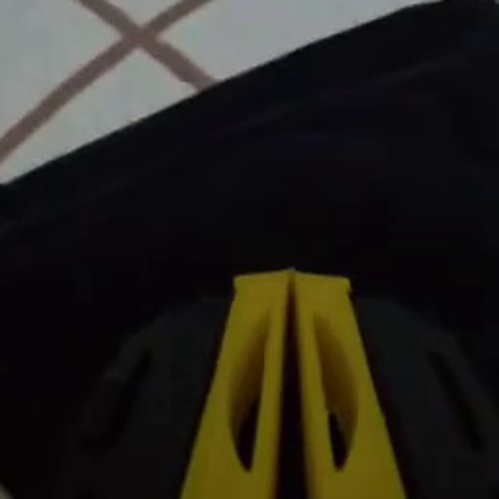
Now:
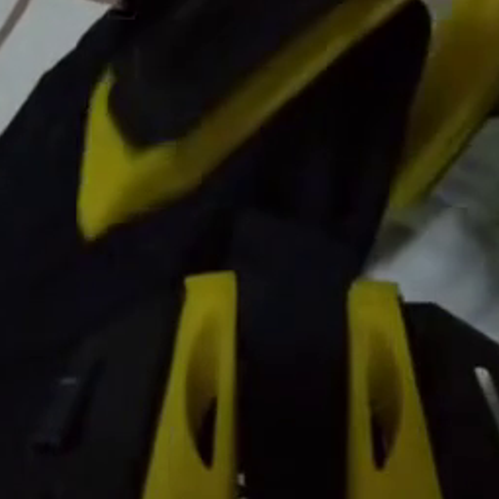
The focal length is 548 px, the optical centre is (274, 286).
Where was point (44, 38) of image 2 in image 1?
out of view
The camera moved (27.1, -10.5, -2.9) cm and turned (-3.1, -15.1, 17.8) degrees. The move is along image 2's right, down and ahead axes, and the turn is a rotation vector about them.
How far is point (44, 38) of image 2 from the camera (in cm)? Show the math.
In image 1: out of view, so can't triangulate
Estimated depth ≈ 41.3 cm
